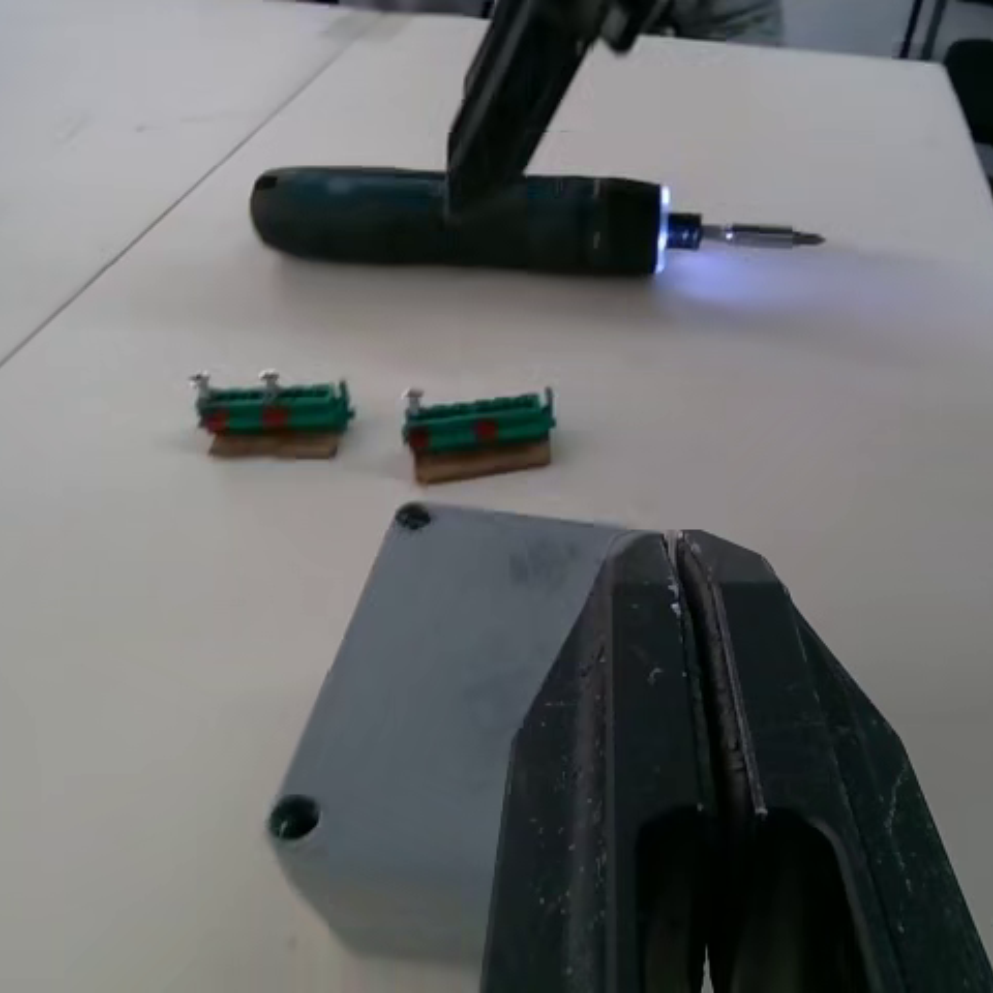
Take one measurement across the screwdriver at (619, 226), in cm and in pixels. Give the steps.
Physical span ≈ 25.5 cm
Endpoints: (250, 211), (819, 235)
Span in pixels = √((819 - 250)² + (235 - 211)²) = 570 px
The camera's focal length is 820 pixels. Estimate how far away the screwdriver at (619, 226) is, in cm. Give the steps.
Distance = focal length × physical span / span in pixels = 820 × 25.5 / 570 = 36.7 cm
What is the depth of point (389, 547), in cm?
17.2
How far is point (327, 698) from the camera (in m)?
0.148
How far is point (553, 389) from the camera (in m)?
0.304
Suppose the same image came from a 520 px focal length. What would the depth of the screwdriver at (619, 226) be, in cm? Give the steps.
Distance = focal length × physical span / span in pixels = 520 × 25.5 / 570 = 23.3 cm
